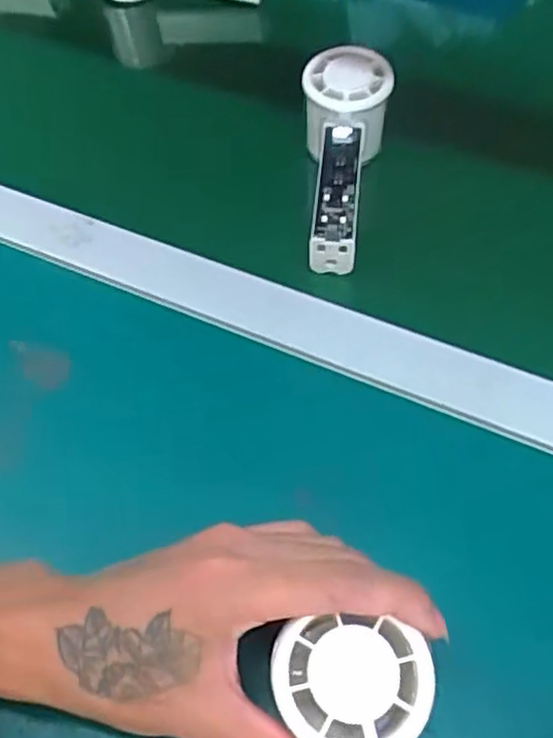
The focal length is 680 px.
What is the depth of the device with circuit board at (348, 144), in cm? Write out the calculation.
Edges: (347, 45), (347, 275)
Physical size ≈ 14.6 cm
Size in the image = 275 - 45 = 230 px
Depth = focal length × physical size / size in the image = 680 × 14.6 / 230 = 43.2 cm
